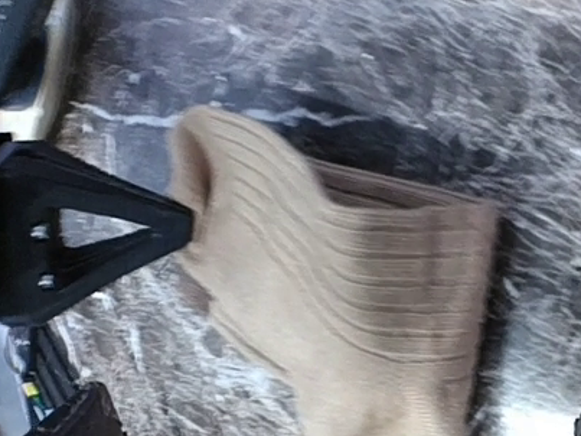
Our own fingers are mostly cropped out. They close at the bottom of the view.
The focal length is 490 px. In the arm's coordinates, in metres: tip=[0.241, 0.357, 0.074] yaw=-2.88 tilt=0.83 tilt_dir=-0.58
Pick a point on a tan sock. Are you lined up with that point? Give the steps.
Tan sock: at (343, 276)
Where the gripper would land if lowered straight down: (493, 351)
Error right in the picture ~ -0.030 m
Error up in the picture ~ 0.023 m
Picture right, in the arm's axes = (cos(yaw), sin(yaw)) = (cos(-2.88), sin(-2.88)) = (-0.966, -0.259)
Picture up, in the arm's axes = (-sin(yaw), cos(yaw)) = (0.259, -0.966)
Move = error right * picture right + error up * picture up = -0.030 * (-0.966, -0.259) + 0.023 * (0.259, -0.966) = (0.035, -0.014) m
New position = tip + move = (0.241, 0.357) + (0.035, -0.014) = (0.276, 0.343) m
Length of the move = sqrt(0.035**2 + (-0.014)**2) = 0.038 m
Lined up (within 0.02 m)? 0.038 >= 0.02, so no
